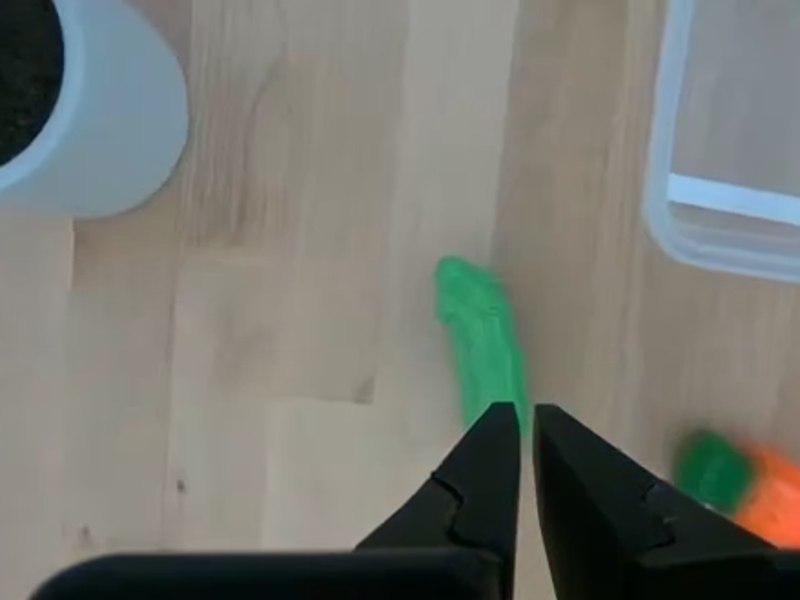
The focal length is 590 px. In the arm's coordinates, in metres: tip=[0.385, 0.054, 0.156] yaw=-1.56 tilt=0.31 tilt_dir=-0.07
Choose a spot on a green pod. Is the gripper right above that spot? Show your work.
Green pod: pixel (482, 349)
Going straight down, the gripper lands at: (491, 361)
Offset right in the picture ≈ -0.004 m
Offset up in the picture ≈ 0.006 m
Picture right, in the arm's axes = (cos(yaw), sin(yaw)) = (cos(-1.56), sin(-1.56)) = (0.011, -1.000)
Picture up, in the arm's axes = (-sin(yaw), cos(yaw)) = (1.000, 0.011)
Move = offset right × picture right + offset up × picture up = -0.004 × (0.011, -1.000) + 0.006 × (1.000, 0.011) = (0.006, 0.004) m
New position = tip + move = (0.385, 0.054) + (0.006, 0.004) = (0.391, 0.058) m
Length of the move = √(0.006² + 0.004²) = 0.007 m
Lined up (within 0.02 m)? 0.007 < 0.02, so yes
